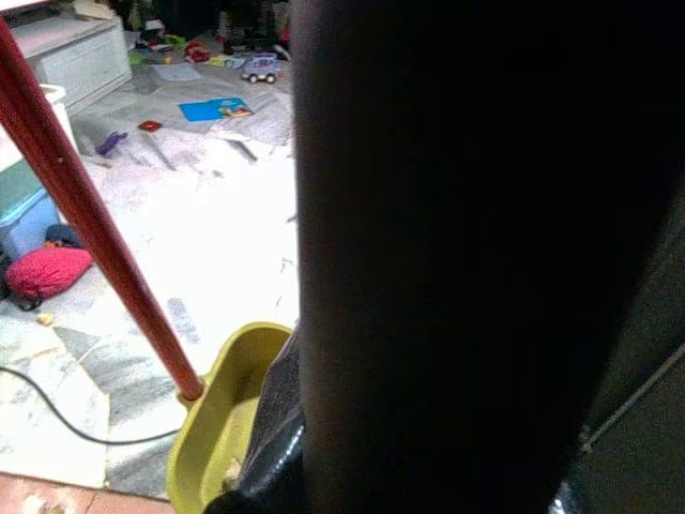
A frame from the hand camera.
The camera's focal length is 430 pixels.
What distance is the dustpan at column 219, row 439 from the camera at? Reply in plain English. 57.2 cm.
Okay, the spot at column 196, row 487 versus the spot at column 284, row 266: which one's closer to the camera? Reply in plain English. The spot at column 196, row 487 is nearer the lens.
Of the two, the spot at column 86, row 317 and the spot at column 361, row 379, which one is farther back? Reply in plain English. It would be the spot at column 86, row 317.
Depth reading at the spot at column 507, row 310? Reply in plain English. It's roughly 6.1 cm from the lens.
